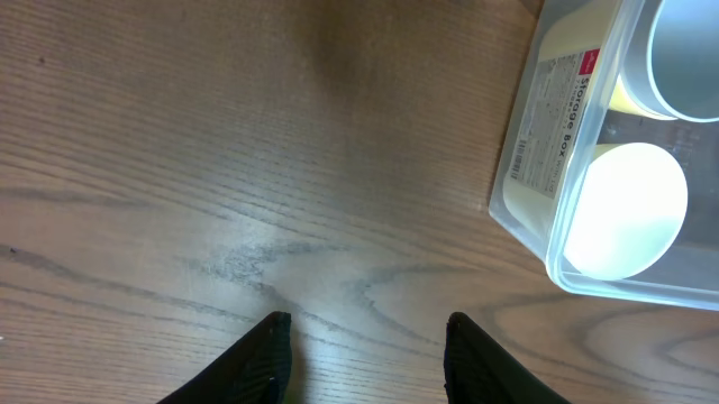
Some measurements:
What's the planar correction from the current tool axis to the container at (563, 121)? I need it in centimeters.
Right by 11.1 cm and up by 2.6 cm.
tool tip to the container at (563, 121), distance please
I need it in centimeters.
17.1 cm.
